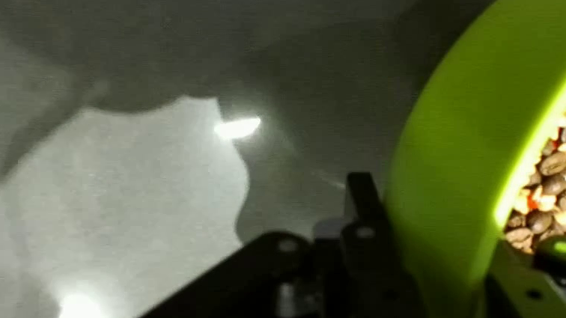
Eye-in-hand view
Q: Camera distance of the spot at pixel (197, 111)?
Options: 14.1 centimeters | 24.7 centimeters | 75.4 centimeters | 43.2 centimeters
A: 24.7 centimeters
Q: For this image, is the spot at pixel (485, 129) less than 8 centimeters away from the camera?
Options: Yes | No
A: No
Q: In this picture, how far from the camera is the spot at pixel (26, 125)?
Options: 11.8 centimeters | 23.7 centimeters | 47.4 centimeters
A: 23.7 centimeters
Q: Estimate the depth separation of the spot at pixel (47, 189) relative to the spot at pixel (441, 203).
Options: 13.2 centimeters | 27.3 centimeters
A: 13.2 centimeters
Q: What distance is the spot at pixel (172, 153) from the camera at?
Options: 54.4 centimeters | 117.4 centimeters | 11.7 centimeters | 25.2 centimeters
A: 25.2 centimeters
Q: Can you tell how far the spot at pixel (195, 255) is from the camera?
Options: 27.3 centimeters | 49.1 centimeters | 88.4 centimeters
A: 27.3 centimeters
